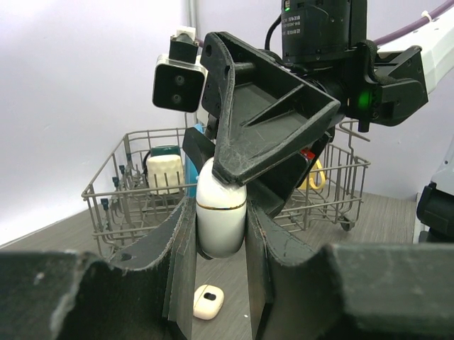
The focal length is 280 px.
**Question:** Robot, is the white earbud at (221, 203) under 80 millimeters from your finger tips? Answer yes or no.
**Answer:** yes

